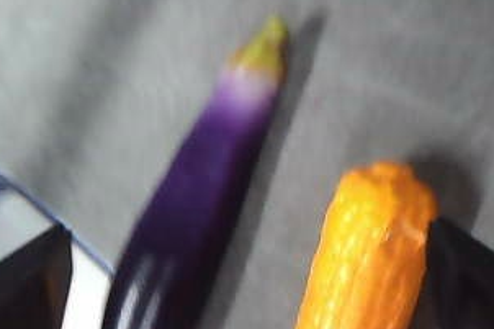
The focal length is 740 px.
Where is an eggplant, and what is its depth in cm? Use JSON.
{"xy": [182, 233], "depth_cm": 37.9}
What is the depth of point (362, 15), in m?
0.376
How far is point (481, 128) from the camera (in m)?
0.317
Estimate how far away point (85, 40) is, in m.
0.544
